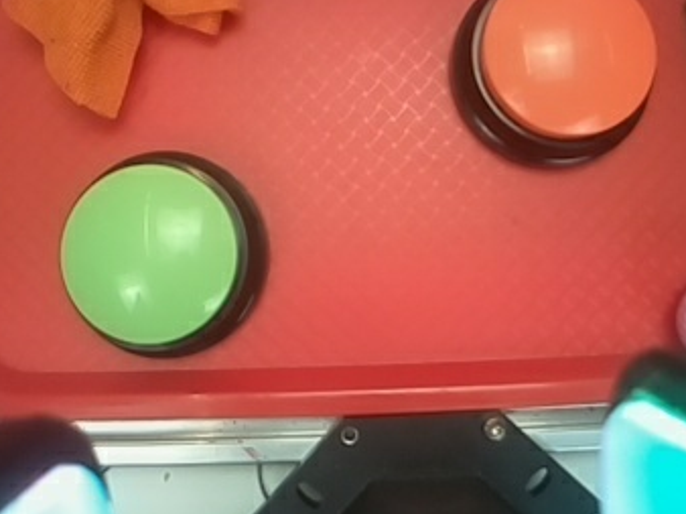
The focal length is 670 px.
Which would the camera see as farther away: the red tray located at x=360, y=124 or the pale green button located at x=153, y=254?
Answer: The red tray.
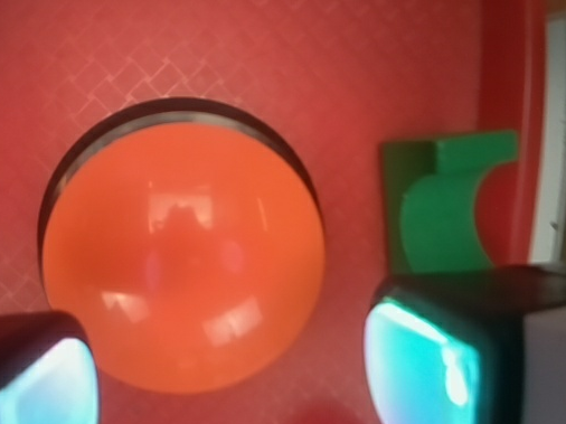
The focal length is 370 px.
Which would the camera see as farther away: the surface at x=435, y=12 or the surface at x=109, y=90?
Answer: The surface at x=435, y=12.
